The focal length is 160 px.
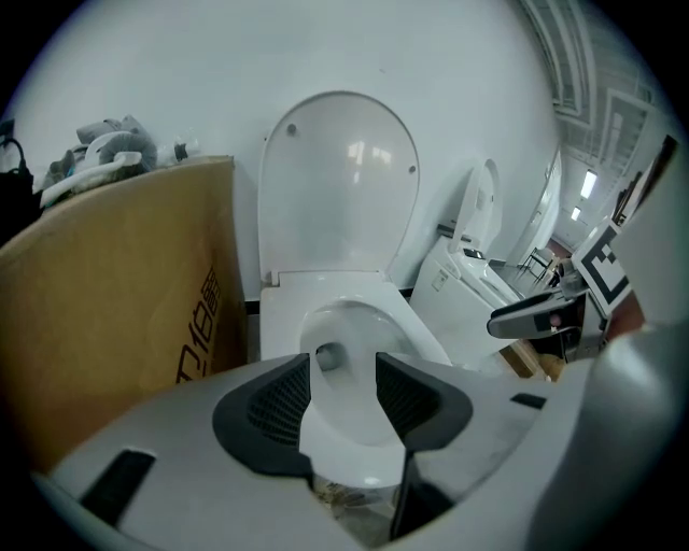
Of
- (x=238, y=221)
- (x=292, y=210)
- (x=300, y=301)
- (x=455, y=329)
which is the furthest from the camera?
(x=455, y=329)

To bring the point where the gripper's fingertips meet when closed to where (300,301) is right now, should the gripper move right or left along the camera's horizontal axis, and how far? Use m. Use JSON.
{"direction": "left", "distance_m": 0.094}

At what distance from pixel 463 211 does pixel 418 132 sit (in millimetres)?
407

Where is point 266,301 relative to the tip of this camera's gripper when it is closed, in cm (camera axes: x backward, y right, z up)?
(-18.9, -15.7, 0.0)

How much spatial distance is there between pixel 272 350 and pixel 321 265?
22.0 cm

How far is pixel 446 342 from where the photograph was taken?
2.419 ft

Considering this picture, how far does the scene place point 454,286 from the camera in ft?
2.22

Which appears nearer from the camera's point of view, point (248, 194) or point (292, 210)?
point (292, 210)

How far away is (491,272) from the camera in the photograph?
76.2cm

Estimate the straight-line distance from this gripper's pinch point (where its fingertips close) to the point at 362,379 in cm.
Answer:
38.0

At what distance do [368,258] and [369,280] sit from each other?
58 millimetres

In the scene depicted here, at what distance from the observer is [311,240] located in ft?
1.12

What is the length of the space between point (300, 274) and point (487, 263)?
1058mm

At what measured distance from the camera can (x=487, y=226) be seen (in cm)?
78.3

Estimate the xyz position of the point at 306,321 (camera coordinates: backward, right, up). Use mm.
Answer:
(-304, -71, -90)

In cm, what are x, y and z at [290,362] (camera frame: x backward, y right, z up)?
(-9.9, -3.5, -5.9)

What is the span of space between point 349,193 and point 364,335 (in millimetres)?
378

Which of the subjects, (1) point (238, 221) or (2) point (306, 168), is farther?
(1) point (238, 221)

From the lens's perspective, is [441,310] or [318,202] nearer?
[318,202]

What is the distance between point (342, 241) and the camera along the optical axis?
374 mm

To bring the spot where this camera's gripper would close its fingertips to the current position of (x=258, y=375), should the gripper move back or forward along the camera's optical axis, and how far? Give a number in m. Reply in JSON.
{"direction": "back", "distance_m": 0.030}

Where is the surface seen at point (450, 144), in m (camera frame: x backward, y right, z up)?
(-0.535, 0.483, 0.584)

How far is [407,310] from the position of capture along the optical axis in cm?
39.3

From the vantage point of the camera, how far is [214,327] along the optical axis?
263 mm

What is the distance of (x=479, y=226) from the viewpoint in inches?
30.18

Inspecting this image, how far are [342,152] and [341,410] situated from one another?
1.871 feet

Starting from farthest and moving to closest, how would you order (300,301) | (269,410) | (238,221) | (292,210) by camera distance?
(238,221) > (300,301) > (292,210) > (269,410)
